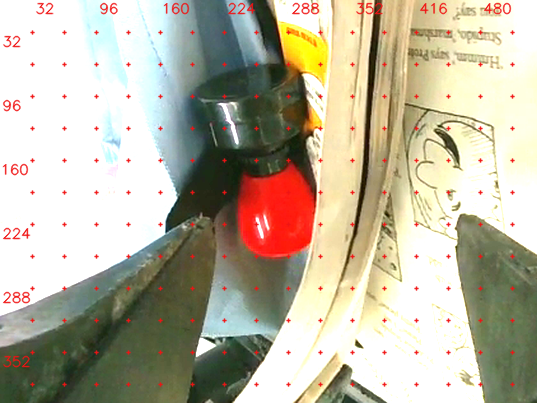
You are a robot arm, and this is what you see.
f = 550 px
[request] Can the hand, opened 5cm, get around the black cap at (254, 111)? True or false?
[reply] True.
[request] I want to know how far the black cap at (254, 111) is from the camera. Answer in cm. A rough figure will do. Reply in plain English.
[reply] 21cm or so.
